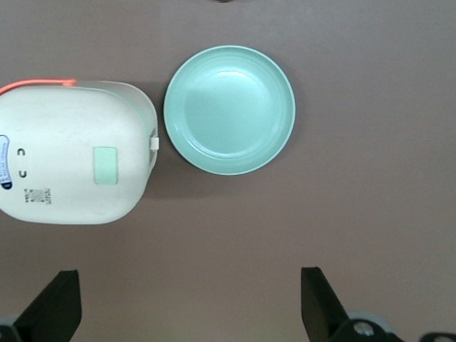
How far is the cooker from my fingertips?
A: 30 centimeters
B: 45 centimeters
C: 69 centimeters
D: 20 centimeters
A: 30 centimeters
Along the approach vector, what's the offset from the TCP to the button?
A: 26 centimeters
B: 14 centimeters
A: 26 centimeters
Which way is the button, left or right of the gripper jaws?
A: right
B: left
B: left
